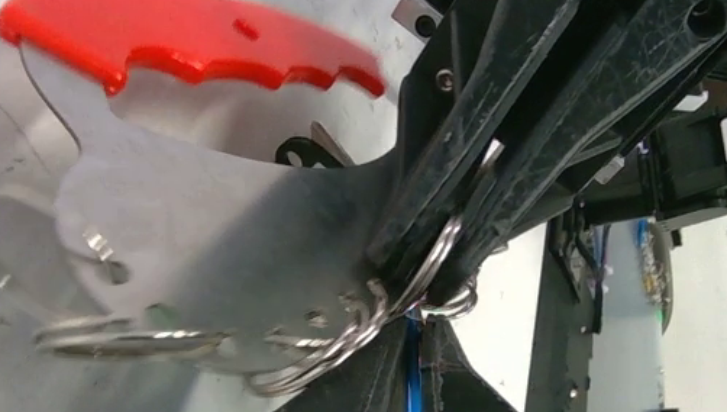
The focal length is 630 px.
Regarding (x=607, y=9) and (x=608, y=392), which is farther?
(x=608, y=392)

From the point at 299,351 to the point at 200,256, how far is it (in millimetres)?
24

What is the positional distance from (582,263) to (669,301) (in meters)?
0.700

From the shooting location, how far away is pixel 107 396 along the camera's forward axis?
139mm

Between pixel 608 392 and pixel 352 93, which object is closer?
pixel 352 93

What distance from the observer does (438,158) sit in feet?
0.384

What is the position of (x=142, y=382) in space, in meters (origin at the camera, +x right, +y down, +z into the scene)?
(-0.050, 0.040, 0.146)

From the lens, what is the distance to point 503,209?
0.114 metres

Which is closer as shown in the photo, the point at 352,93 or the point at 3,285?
the point at 3,285

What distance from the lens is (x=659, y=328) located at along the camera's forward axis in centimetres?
95.6

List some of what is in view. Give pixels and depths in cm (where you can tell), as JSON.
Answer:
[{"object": "grey metal plate", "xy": [190, 231], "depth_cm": 11.4}, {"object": "blue-headed key", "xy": [412, 383]}]

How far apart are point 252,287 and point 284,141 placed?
0.310 feet

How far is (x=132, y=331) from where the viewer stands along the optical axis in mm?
104

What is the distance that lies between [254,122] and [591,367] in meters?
0.419

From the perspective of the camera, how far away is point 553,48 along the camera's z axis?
5.18 inches

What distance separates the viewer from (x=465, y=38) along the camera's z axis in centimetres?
15.5

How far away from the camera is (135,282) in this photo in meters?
0.106

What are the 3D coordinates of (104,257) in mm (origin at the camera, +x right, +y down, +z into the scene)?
(-41, 8, 105)
